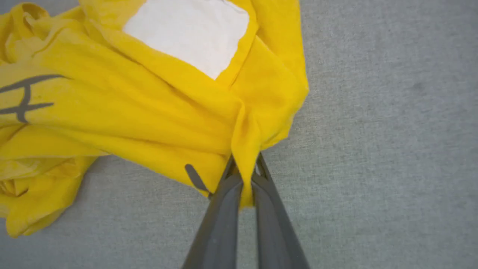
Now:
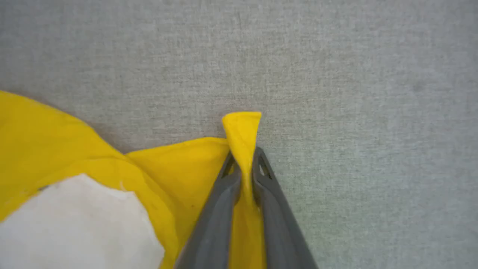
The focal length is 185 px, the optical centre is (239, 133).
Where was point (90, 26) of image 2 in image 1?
out of view
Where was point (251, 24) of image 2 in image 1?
out of view
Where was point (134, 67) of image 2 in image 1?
out of view
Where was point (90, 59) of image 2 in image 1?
out of view
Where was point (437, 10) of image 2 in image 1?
out of view
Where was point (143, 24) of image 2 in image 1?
out of view
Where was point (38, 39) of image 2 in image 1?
out of view
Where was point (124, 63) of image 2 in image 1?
out of view
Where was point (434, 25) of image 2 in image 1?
out of view
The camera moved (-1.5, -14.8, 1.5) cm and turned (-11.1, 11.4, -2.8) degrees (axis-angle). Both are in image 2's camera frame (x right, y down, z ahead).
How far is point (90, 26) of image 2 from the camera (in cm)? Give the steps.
Same point in image 1: out of view, so can't triangulate
Estimated depth ~ 9.9 cm
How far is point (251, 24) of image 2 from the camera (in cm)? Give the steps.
Same point in image 1: out of view, so can't triangulate
Estimated depth ~ 9.8 cm
